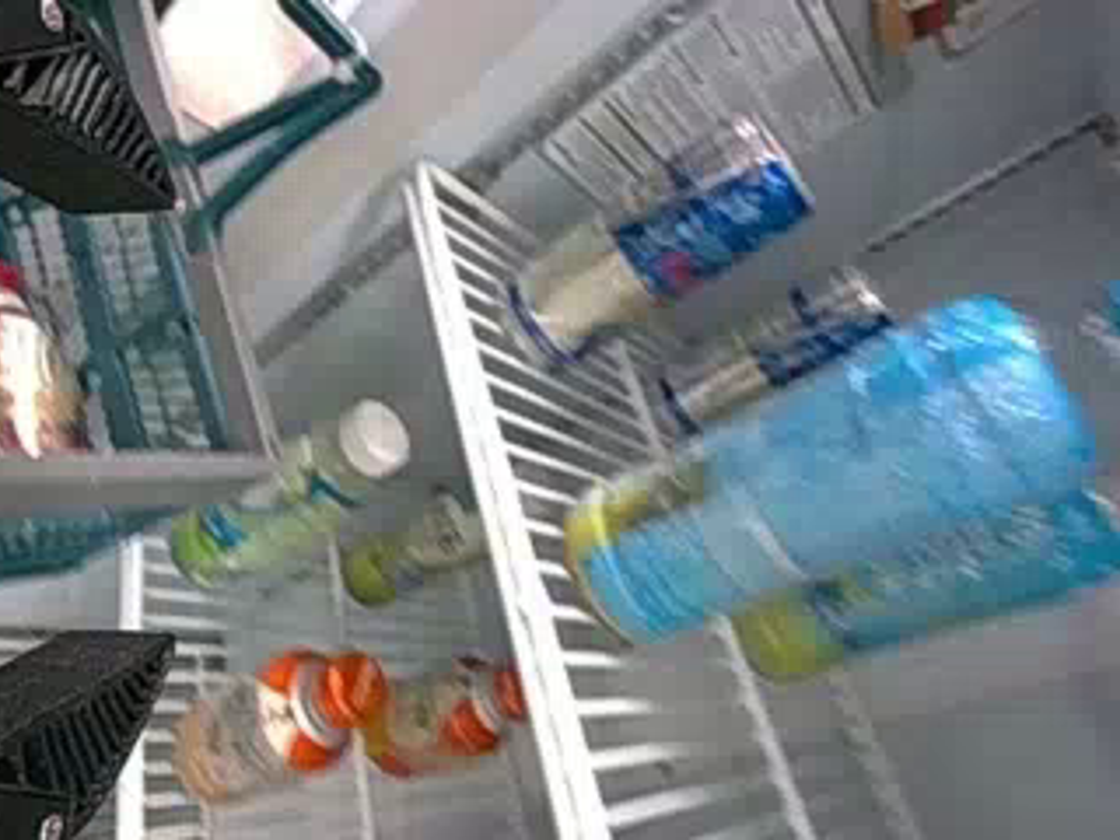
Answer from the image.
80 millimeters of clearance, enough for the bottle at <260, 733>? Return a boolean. True
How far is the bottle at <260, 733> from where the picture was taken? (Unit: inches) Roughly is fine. Roughly 15 inches.
